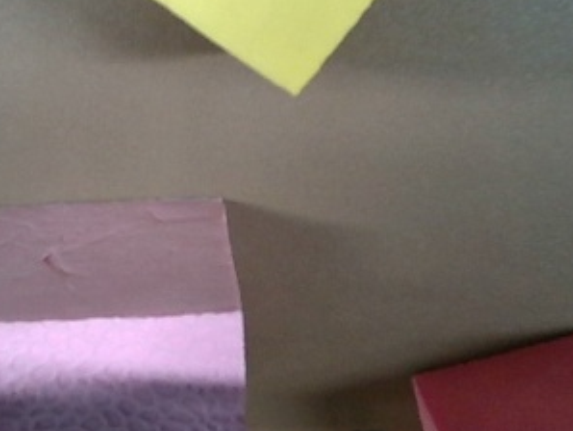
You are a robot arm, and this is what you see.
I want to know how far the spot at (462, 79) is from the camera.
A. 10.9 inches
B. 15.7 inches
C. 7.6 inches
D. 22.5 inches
C

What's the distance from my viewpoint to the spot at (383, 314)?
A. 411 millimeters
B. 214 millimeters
B

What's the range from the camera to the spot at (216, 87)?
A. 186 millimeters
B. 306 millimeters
A

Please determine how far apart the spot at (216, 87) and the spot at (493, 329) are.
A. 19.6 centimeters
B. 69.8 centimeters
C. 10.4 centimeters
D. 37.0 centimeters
C

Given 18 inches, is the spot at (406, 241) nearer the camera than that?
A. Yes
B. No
A

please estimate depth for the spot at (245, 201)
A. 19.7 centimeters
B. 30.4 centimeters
A

